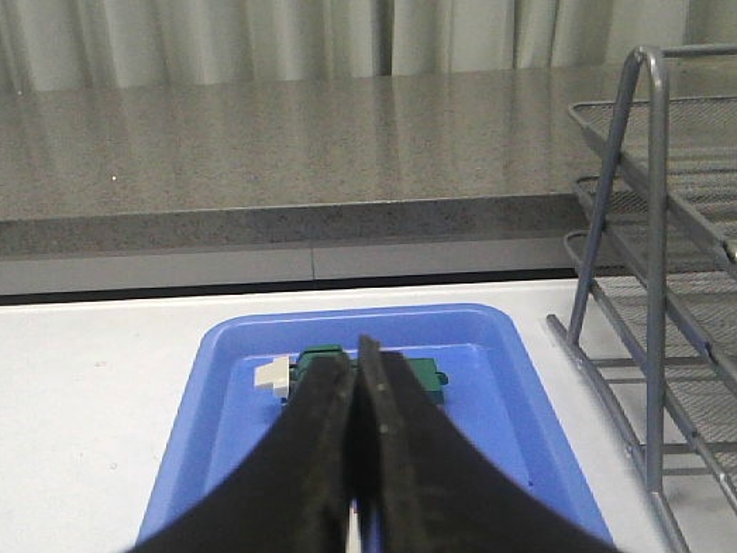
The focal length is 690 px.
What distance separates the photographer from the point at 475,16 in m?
1.209

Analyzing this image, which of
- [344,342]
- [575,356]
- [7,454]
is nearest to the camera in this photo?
[7,454]

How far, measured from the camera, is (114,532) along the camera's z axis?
17.50 inches

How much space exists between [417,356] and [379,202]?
0.162 metres

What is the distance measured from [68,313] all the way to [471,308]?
39.8 cm

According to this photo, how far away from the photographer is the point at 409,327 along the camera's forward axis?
0.608 m

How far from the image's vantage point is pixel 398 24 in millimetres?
1225

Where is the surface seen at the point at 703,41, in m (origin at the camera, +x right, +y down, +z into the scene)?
(0.624, -0.437, 1.288)

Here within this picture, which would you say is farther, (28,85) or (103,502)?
(28,85)

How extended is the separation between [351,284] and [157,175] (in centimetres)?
25.9

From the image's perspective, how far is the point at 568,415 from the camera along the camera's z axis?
0.528m

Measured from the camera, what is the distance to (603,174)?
0.485 m

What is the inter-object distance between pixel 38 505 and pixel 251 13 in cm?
98.4

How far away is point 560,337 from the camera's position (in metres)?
0.618

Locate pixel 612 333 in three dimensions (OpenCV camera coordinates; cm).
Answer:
(21.1, 4.9, 61.0)

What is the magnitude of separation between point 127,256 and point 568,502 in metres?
0.479

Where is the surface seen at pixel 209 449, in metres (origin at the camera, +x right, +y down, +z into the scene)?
(-0.113, 0.122, 0.498)

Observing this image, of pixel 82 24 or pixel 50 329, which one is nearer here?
pixel 50 329

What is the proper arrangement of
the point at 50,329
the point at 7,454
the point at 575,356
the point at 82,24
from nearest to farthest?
the point at 7,454, the point at 575,356, the point at 50,329, the point at 82,24

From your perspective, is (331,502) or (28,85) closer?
(331,502)

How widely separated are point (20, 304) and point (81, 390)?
0.199 metres

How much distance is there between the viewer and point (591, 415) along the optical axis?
20.74 inches

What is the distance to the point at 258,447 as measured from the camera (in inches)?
3.38
